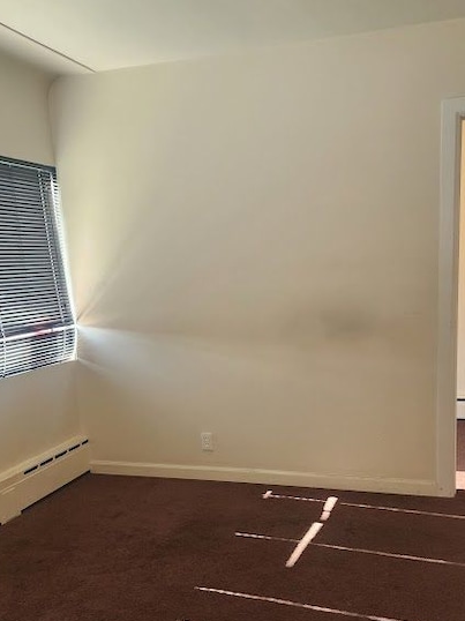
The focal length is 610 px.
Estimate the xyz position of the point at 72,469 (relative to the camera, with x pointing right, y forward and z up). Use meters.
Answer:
(-1.05, 3.92, -1.04)

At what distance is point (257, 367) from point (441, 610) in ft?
5.77

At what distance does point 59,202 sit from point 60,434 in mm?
1484

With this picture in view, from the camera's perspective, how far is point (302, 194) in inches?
137

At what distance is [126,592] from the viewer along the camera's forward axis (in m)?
2.50

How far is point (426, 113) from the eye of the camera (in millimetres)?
3215

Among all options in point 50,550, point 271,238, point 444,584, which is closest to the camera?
point 444,584

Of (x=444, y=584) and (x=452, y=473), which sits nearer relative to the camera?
(x=444, y=584)

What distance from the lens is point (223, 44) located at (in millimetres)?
3389

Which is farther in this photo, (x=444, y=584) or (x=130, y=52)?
(x=130, y=52)

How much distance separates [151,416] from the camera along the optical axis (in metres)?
3.93

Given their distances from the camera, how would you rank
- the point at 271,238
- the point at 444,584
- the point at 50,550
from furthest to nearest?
the point at 271,238
the point at 50,550
the point at 444,584

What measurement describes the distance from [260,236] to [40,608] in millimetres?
2231

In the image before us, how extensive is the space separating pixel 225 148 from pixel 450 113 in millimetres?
1215

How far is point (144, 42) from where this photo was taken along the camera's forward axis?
3.31 m

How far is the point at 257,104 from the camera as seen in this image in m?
3.52

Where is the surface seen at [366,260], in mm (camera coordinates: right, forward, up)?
(735, 3382, 268)

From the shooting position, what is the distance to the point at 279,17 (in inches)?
120

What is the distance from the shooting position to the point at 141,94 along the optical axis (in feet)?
12.3

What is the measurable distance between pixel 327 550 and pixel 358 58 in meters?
2.49

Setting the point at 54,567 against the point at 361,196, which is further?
the point at 361,196

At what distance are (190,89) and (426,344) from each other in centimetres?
195

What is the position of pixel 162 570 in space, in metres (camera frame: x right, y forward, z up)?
(-0.32, 2.67, -1.18)
